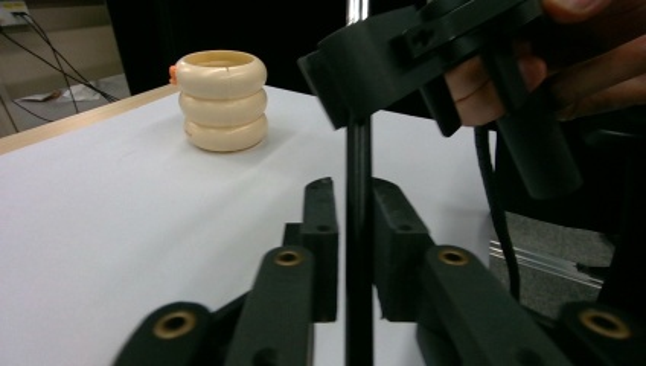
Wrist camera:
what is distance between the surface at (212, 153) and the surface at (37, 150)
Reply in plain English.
19.9 cm
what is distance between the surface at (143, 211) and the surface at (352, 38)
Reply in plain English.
28.9 cm
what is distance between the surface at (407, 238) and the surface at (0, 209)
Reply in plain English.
37.5 cm
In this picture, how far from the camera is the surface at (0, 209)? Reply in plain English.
Close to 29.2 cm.
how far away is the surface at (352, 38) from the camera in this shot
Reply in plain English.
About 7.8 cm from the camera.
